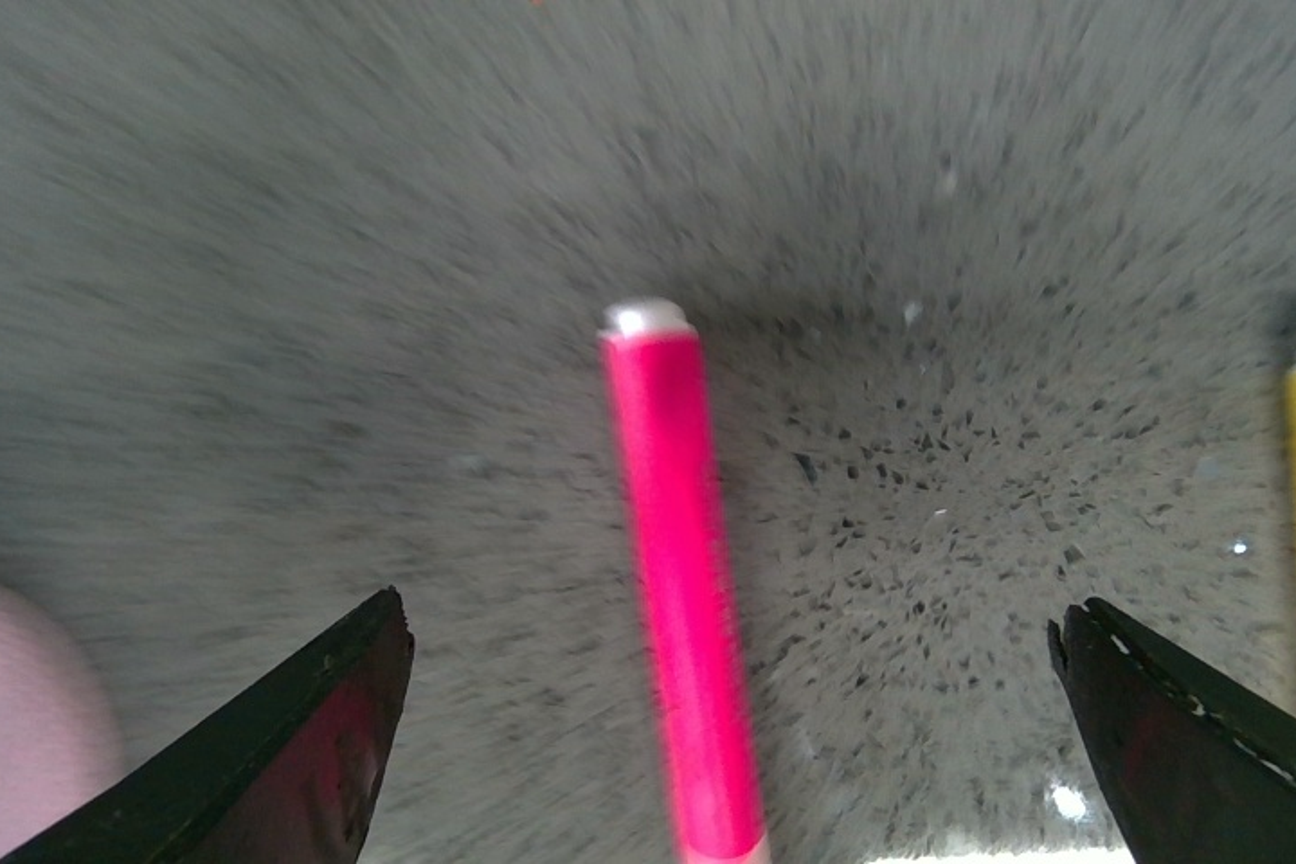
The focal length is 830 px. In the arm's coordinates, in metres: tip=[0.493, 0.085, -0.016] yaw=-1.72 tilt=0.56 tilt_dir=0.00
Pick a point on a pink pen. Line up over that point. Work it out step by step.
Pink pen: pixel (654, 360)
Going straight down, the gripper lands at: (718, 589)
Offset right in the picture ≈ -0.011 m
Offset up in the picture ≈ 0.037 m
Picture right, in the arm's axes = (cos(yaw), sin(yaw)) = (cos(-1.72), sin(-1.72)) = (-0.149, -0.989)
Picture up, in the arm's axes = (-sin(yaw), cos(yaw)) = (0.989, -0.149)
Move = offset right * picture right + offset up * picture up = -0.011 * (-0.149, -0.989) + 0.037 * (0.989, -0.149) = (0.038, 0.005) m
Target = tip + move = (0.493, 0.085) + (0.038, 0.005) = (0.531, 0.090) m
Distance to move = sqrt(0.038^2 + 0.005^2) = 0.038 m
Lined up to begin with (within 0.02 m)? 0.038 >= 0.02, so no
